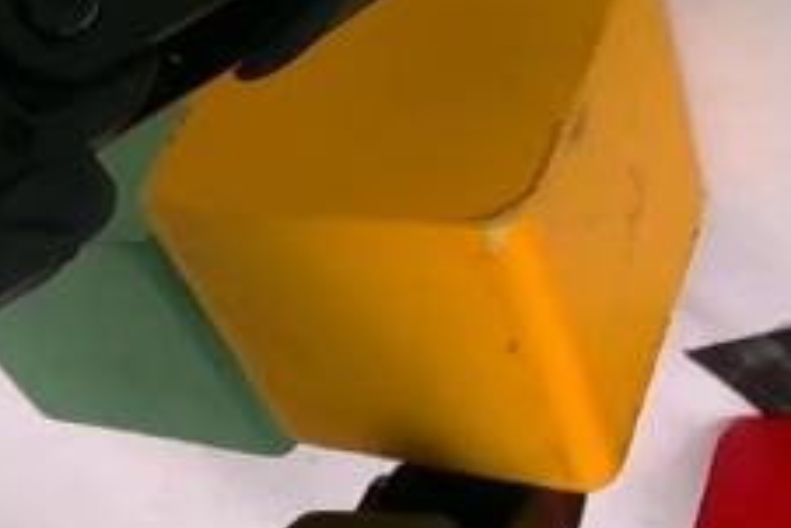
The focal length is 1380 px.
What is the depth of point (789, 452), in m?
0.211
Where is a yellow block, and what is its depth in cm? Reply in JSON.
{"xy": [432, 229], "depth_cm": 13.5}
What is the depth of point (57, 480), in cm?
39.6
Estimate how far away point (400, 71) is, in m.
0.150
